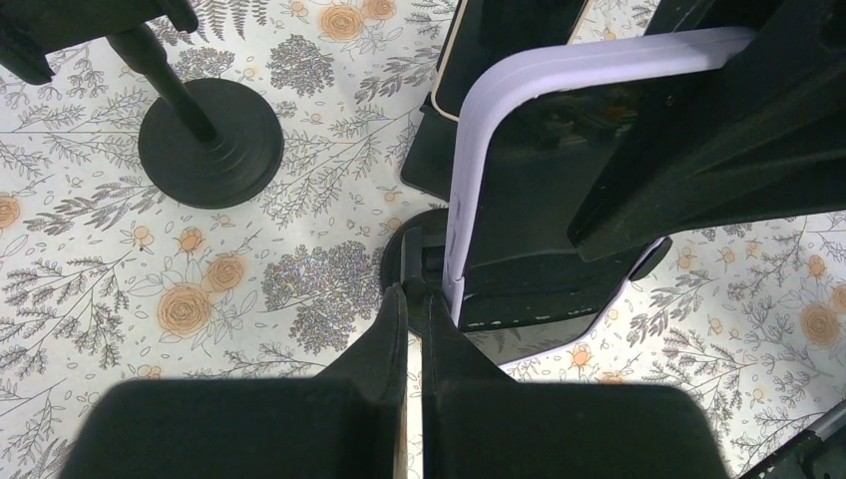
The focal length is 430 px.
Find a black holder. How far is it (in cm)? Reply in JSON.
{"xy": [210, 137], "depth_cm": 33.6}
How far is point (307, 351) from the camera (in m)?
0.336
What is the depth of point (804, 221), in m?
0.420
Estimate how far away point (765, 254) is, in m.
0.406
